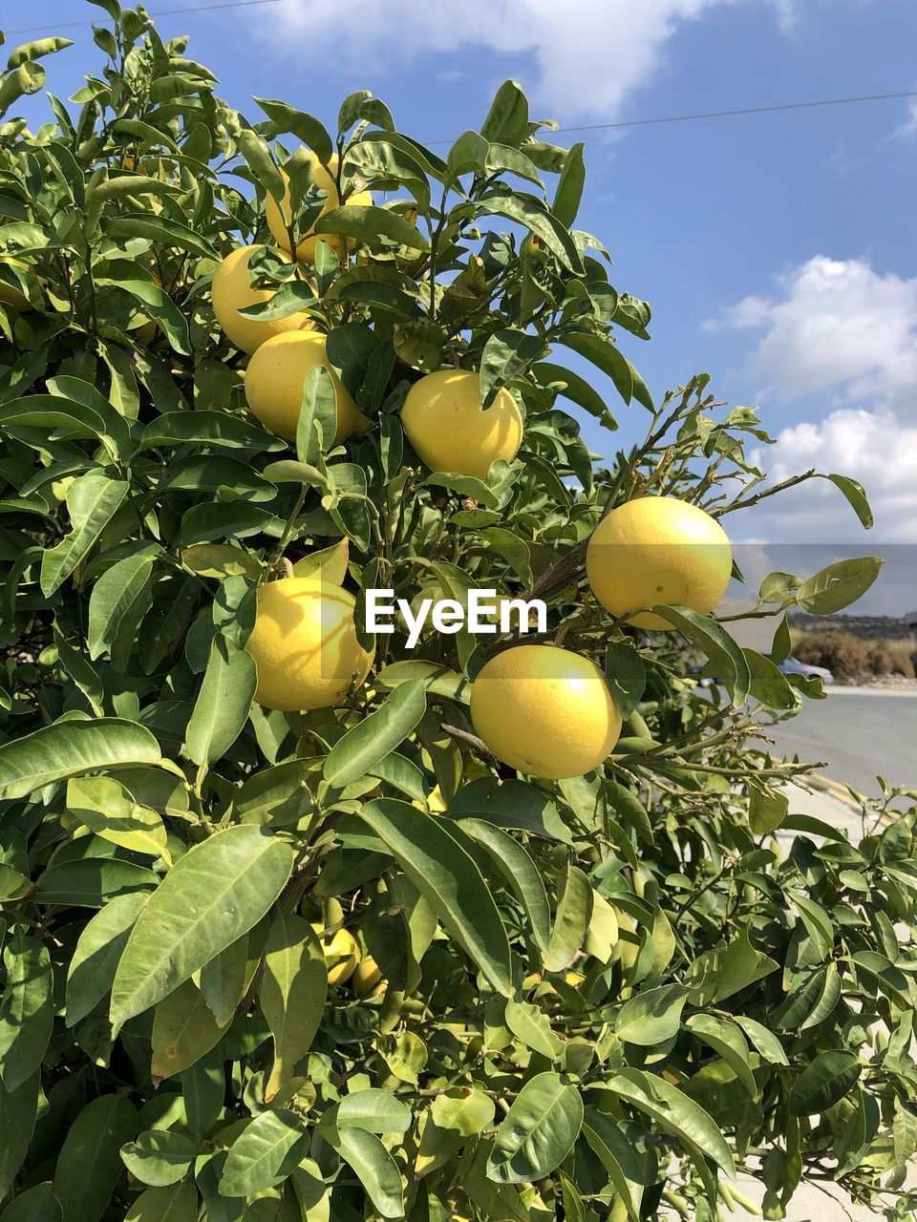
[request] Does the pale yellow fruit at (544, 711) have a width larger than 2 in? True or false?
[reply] True
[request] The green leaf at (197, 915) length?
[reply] Around 13.7 cm
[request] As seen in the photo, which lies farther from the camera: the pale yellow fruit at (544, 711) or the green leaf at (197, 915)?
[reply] The pale yellow fruit
